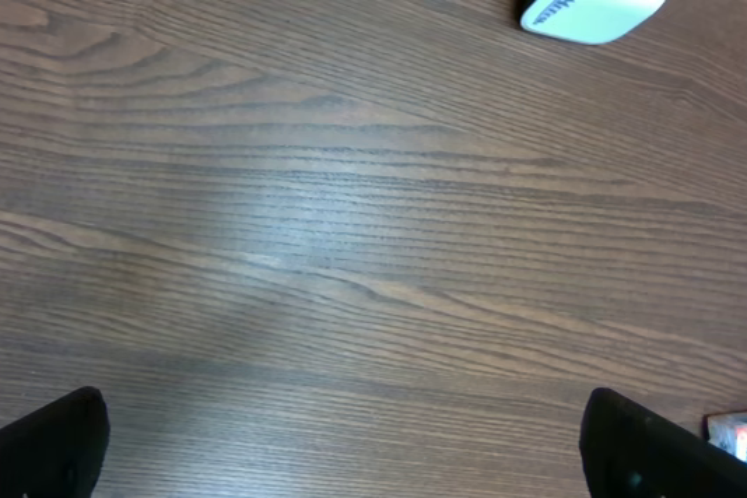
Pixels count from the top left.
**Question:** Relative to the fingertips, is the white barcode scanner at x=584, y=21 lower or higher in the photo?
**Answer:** The white barcode scanner at x=584, y=21 is higher in the photo.

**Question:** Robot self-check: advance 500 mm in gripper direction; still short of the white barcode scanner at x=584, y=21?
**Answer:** No

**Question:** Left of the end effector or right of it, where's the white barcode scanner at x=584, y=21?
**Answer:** Right, that's it.

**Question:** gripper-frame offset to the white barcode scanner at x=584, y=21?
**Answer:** You'd move 181 mm to the right, 79 mm up and 299 mm forward.

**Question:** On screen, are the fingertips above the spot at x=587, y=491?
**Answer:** Yes.

